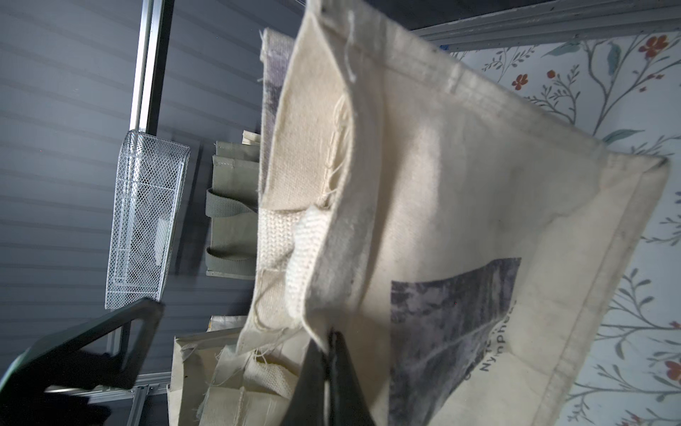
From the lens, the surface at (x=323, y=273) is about 9.6 centimetres away.
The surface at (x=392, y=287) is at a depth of 11.5 centimetres.
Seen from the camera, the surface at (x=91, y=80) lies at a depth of 47.3 centimetres.
